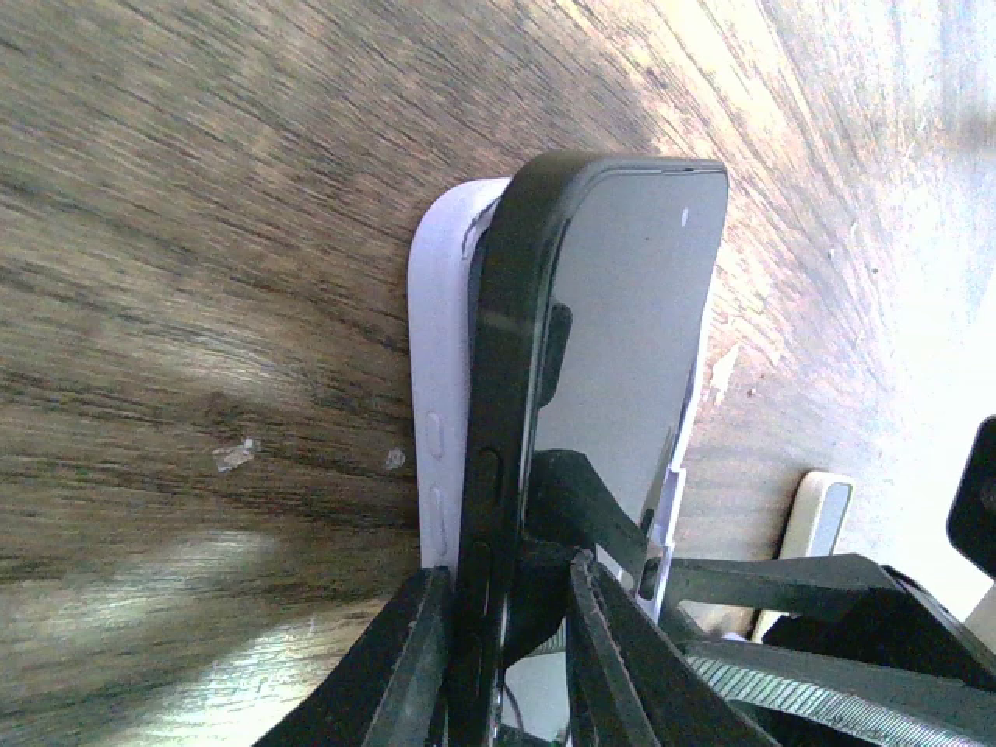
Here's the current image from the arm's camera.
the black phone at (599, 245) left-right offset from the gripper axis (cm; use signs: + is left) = -1.3
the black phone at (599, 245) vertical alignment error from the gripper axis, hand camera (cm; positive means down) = -5.3
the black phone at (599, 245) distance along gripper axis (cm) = 1.3
